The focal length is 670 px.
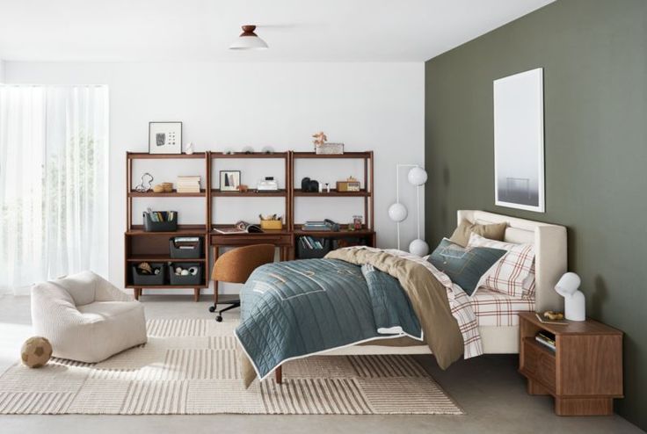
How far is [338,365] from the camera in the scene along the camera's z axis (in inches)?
190

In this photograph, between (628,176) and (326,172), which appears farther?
(326,172)

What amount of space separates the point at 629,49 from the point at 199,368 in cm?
343

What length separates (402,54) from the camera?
7164mm

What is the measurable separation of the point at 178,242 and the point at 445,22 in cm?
360

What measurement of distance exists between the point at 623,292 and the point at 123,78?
5729 mm

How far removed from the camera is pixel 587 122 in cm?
428

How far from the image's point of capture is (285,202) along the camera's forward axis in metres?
7.67

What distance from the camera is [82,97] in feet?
24.8

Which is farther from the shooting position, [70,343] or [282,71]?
[282,71]

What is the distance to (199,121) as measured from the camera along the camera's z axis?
7578 mm

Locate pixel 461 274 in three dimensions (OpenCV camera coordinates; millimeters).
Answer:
(937, 392, 4570)

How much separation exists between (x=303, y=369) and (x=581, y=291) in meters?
1.94

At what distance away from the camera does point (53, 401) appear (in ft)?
13.2

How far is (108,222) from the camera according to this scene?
754 centimetres

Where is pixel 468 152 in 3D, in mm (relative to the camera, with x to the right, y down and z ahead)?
(1387, -620, 6434)

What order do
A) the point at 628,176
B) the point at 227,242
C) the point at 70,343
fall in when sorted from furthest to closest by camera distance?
1. the point at 227,242
2. the point at 70,343
3. the point at 628,176

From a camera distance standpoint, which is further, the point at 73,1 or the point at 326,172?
the point at 326,172

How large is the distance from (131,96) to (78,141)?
30.9 inches

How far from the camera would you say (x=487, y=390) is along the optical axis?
14.3 ft

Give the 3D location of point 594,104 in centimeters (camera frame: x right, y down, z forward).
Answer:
(170, -70, 420)

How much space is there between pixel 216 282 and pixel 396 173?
8.06 ft

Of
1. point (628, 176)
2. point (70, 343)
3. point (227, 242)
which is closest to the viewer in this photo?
point (628, 176)
